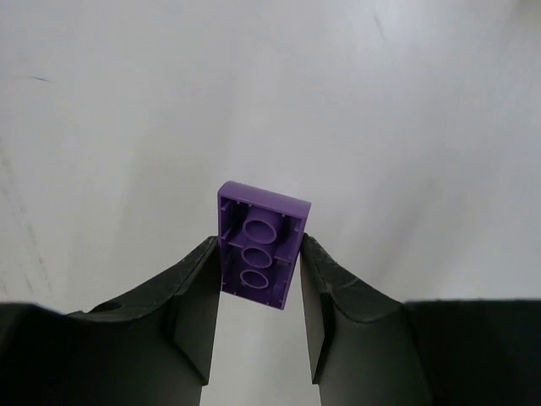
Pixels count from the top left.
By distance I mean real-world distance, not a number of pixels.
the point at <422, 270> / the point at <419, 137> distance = 8.3 centimetres
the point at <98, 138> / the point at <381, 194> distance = 22.3 centimetres
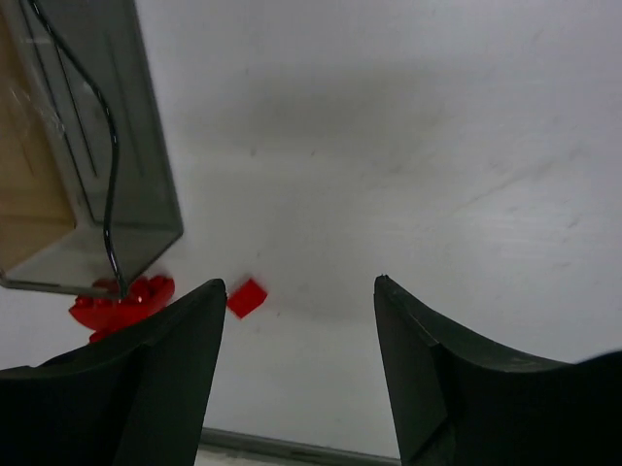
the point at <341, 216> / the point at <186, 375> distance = 12.9 centimetres
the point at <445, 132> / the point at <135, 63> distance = 16.1 centimetres
